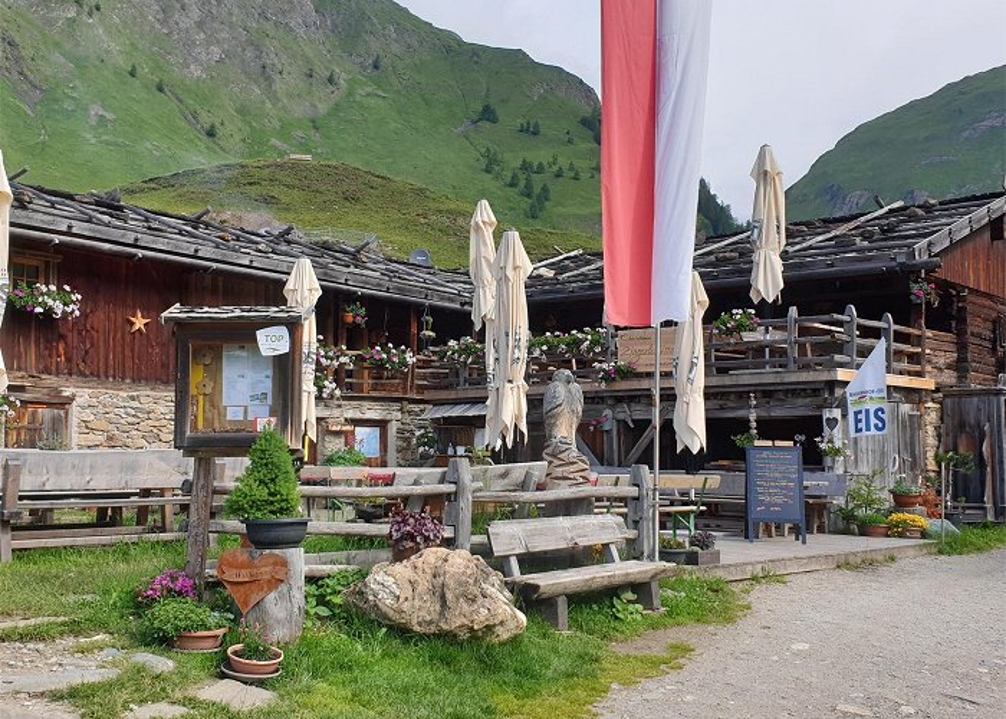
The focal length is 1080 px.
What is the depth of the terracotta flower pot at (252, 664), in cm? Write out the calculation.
Endpoints: (225, 653), (283, 658)
Actual size: about 32.6 cm
Size in pixels = sqrt((283 - 225)^2 + (658 - 653)^2) = 58 px
Distance = focal length * actual size / size in pixels = 1080 * 32.6 / 58 = 607.0 cm
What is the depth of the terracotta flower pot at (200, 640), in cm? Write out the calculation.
Endpoints: (173, 644), (223, 638)
Actual size: about 30.3 cm
Size in pixels = sqrt((223 - 173)^2 + (644 - 638)^2) = 50 px
Distance = focal length * actual size / size in pixels = 1080 * 30.3 / 50 = 654.5 cm
